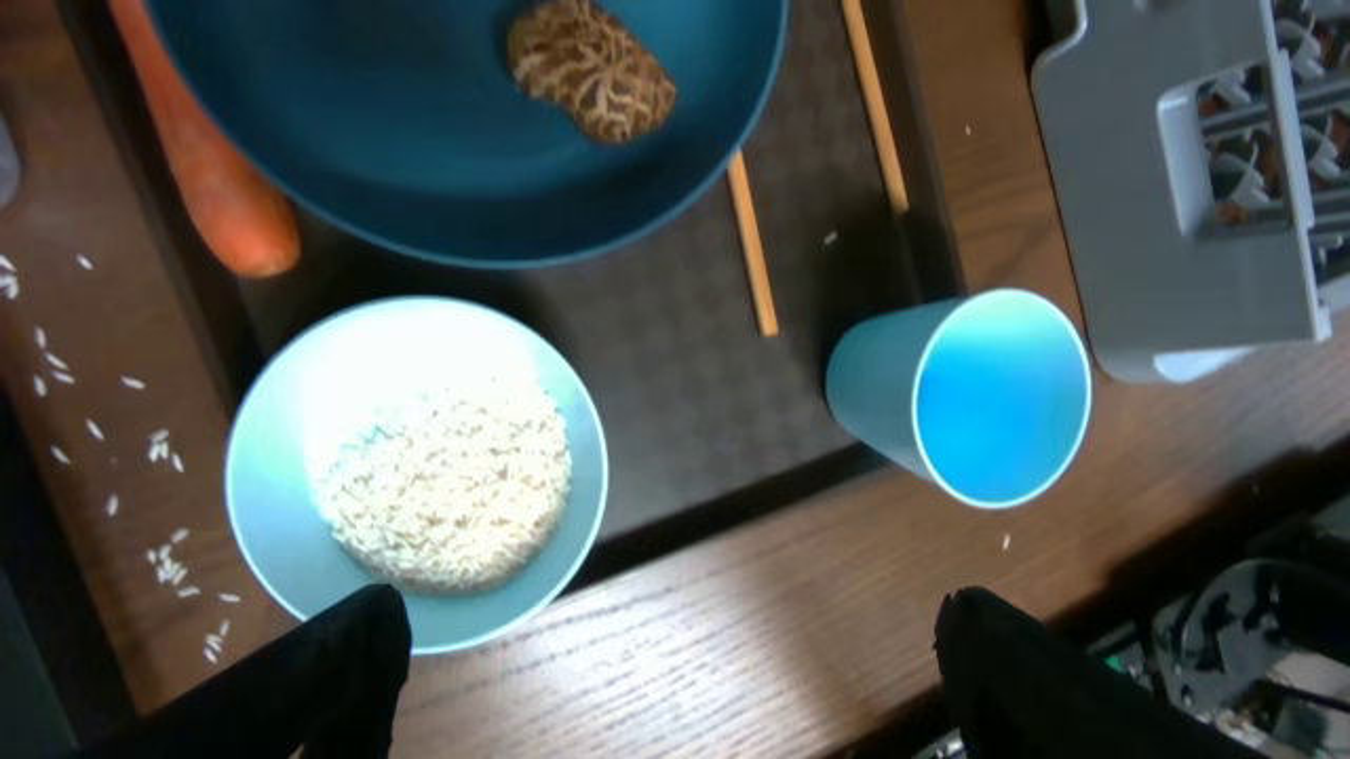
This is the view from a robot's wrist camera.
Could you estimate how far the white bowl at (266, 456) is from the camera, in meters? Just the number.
0.221
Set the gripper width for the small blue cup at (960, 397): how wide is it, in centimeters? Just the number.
9.0
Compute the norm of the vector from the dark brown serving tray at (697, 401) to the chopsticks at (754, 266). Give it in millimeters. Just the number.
63
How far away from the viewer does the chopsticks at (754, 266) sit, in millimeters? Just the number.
295
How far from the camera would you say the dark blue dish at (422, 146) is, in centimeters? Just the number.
25.6
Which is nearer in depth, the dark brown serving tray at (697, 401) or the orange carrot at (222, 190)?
orange carrot
